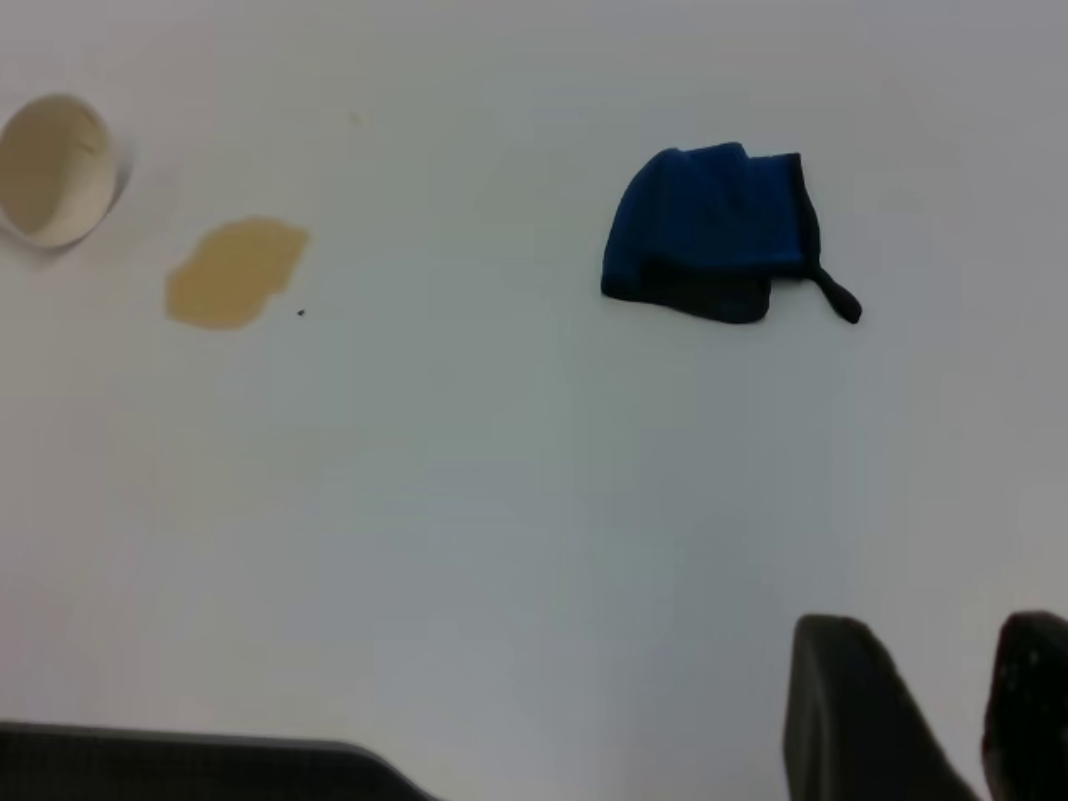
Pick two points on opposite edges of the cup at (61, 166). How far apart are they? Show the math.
Real span ~ 9.3 cm
Edge pixels: (61, 94), (61, 247)
Apparent span = 247 - 94 = 153 px
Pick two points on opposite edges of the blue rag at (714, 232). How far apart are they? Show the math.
Real span ~ 12.6 cm
Edge pixels: (609, 232), (818, 232)
Apparent span = 818 - 609 = 209 px
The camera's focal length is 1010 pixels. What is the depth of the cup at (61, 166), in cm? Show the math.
Depth = focal length * real span / apparent span = 1010 * 9.3 / 153 = 61.4 cm
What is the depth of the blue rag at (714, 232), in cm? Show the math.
Depth = focal length * real span / apparent span = 1010 * 12.6 / 209 = 60.9 cm
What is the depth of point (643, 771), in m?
0.457
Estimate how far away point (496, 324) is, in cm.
59.6
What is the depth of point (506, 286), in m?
0.612
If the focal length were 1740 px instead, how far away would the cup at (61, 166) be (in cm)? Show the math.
Depth = focal length * real span / apparent span = 1740 * 9.3 / 153 = 105.8 cm
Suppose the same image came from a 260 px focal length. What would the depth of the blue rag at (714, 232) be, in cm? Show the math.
Depth = focal length * real span / apparent span = 260 * 12.6 / 209 = 15.7 cm
